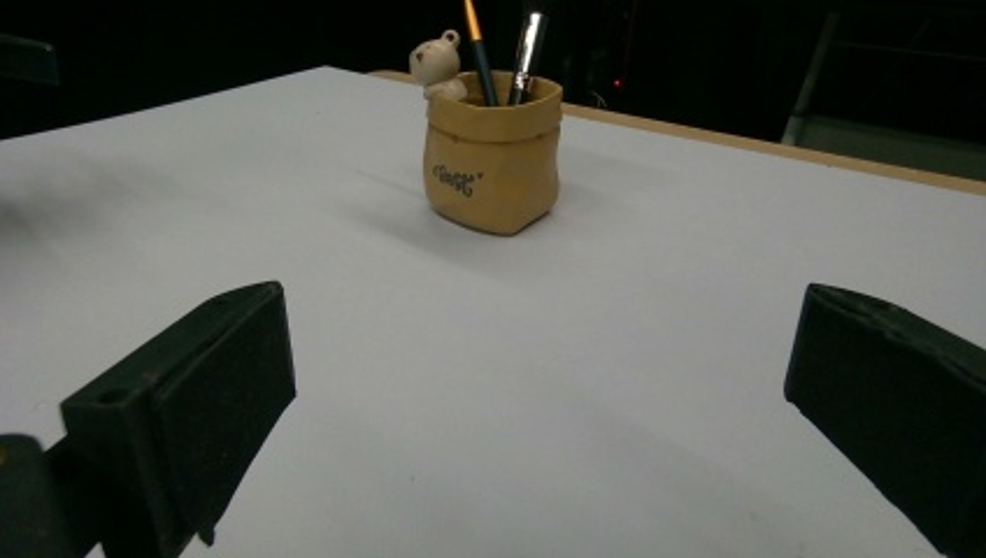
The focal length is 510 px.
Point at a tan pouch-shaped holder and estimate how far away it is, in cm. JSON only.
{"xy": [491, 145], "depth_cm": 26.9}
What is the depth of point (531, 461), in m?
0.174
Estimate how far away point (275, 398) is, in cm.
7.9
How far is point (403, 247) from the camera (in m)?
0.294
